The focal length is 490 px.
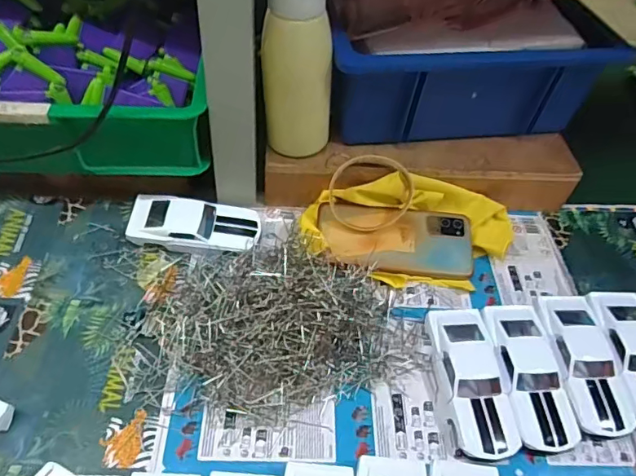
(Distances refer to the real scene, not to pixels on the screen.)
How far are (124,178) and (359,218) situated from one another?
265 mm

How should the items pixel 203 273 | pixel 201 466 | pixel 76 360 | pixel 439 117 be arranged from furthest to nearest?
1. pixel 439 117
2. pixel 203 273
3. pixel 76 360
4. pixel 201 466

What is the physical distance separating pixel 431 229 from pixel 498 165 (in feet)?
0.35

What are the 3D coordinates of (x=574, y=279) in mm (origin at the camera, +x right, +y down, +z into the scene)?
(277, 45, 532)

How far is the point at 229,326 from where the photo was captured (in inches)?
16.90

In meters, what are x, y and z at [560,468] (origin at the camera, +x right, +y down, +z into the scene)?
(0.199, 0.189, 0.405)

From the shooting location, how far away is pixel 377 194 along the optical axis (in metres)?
0.53

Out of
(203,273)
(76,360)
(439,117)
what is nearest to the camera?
(76,360)

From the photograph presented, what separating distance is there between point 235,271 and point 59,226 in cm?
19.6

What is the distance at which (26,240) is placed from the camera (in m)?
0.50

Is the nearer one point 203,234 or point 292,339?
point 292,339

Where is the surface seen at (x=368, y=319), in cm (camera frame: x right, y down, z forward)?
(4.7, 7.6, 46.0)

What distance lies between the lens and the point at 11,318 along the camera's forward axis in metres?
0.45

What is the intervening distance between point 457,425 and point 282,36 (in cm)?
36.2

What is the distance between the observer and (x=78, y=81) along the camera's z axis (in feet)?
1.49

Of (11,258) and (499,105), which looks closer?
(11,258)

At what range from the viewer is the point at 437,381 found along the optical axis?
43.8 cm

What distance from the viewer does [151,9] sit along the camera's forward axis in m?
0.54

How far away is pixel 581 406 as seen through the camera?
0.42m

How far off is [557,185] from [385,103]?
0.759 ft

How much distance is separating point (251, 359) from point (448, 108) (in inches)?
12.86

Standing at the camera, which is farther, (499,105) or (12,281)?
(499,105)

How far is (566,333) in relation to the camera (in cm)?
47.5
